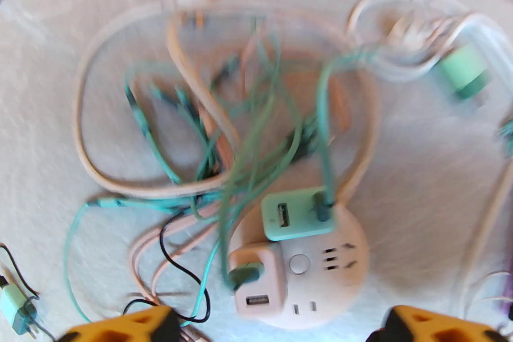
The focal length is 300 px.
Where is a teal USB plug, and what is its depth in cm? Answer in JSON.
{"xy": [290, 215], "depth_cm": 16.0}
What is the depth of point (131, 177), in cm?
23.4
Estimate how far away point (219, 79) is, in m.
0.238
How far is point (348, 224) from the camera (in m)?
0.206
